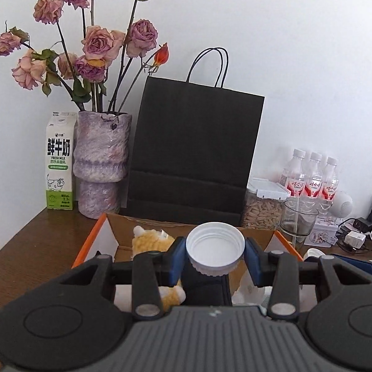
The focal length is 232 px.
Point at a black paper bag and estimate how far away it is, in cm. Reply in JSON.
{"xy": [193, 158], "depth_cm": 48.0}
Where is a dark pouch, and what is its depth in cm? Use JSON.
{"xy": [206, 288], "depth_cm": 26.5}
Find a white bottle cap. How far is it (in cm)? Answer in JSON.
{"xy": [215, 249], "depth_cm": 14.1}
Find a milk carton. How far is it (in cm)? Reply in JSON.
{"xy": [59, 160], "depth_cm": 44.5}
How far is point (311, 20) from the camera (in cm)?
51.8
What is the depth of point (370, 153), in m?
0.670
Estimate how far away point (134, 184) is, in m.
0.475
